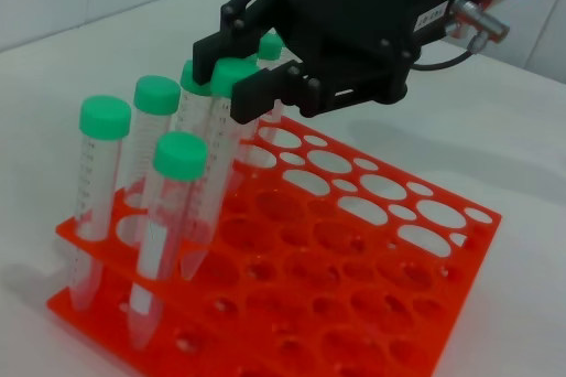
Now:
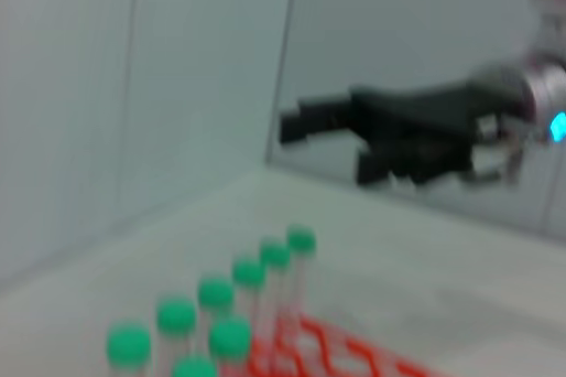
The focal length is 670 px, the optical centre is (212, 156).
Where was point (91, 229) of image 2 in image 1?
[60, 15]
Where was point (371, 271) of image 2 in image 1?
hidden
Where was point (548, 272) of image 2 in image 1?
[527, 95]
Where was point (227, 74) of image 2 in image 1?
out of view
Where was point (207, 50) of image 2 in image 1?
out of view
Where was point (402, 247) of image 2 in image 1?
hidden
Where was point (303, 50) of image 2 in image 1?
out of view
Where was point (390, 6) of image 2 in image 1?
out of view
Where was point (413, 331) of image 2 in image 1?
[389, 140]
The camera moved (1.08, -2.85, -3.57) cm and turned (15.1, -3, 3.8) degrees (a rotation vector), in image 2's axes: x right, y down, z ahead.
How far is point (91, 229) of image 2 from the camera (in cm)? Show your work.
In image 1: (60, 15)
Lens distortion: small
With the camera's turn undone = (60, 15) rotated by (-15.1, 3, -3.8) degrees = (96, 203)
Shift in y = 203 - 229 = -26 px
Pixels from centre = 203 - 156 = 47 px
Depth = (focal length * move down - pixels from centre * move ahead) / shift = (670 * (-2.85) - 47 * (-3.57)) / (-26) = (-1909.5 - (-167.79)) / (-26) = -1741.71 / (-26) = 67.0 cm
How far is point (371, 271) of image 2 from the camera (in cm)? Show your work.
In image 1: hidden, so can't triangulate
Depth ~ 71.2 cm
